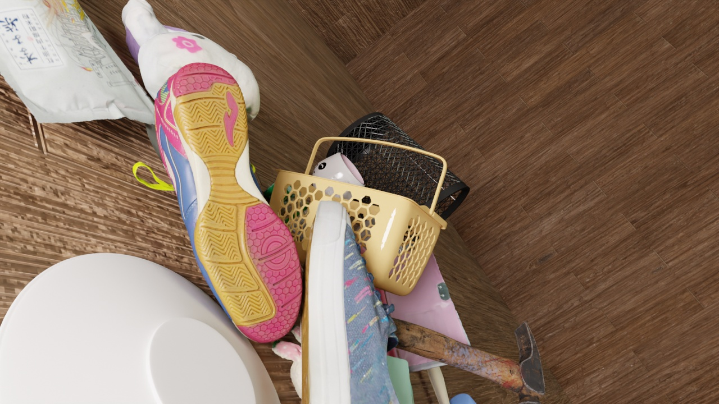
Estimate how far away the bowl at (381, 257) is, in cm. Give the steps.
Endpoints: (394, 209), (400, 294)
Actual span ≈ 14.2 cm
Apparent span = sqrt((400 - 394)^2 + (294 - 209)^2) = 85 px
Focal length ≈ 520 px
Distance from the camera = focal length * actual span / apparent span = 520 * 14.2 / 85 = 86.9 cm
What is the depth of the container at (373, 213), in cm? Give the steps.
Endpoints: (269, 201), (438, 201)
Actual span ≈ 19.5 cm
Apparent span = 438 - 269 = 169 px
Distance from the camera = focal length * actual span / apparent span = 520 * 19.5 / 169 = 60.0 cm
